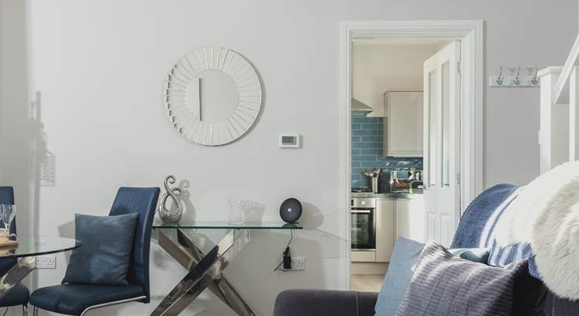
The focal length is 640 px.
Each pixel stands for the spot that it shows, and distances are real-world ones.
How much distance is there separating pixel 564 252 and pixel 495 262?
1.87 feet

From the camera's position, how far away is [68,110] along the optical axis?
14.0ft

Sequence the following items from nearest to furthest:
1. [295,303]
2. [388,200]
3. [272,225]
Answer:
[295,303]
[272,225]
[388,200]

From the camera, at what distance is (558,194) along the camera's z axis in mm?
1664

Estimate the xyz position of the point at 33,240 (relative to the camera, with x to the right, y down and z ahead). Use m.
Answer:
(-1.24, 0.40, 3.04)

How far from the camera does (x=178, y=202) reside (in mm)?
4120

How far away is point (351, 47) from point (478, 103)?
3.00ft

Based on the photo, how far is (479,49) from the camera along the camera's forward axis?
171 inches

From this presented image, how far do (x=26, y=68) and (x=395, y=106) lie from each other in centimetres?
432

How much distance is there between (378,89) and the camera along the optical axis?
299 inches

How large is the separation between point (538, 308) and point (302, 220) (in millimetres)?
2594

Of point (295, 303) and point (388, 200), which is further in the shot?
point (388, 200)

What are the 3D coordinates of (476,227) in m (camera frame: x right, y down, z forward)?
(0.65, 0.24, 2.29)

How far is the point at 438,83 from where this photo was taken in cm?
485

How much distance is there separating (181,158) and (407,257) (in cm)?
234

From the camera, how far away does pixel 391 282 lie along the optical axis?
2230mm

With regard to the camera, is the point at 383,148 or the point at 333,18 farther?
the point at 383,148

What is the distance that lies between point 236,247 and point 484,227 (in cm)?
199

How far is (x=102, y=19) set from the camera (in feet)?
14.1

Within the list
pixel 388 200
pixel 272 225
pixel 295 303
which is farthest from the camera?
pixel 388 200

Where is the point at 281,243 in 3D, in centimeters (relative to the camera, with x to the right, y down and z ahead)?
(-6, 58, 432)

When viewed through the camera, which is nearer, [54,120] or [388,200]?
[54,120]

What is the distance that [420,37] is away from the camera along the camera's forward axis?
14.4 ft
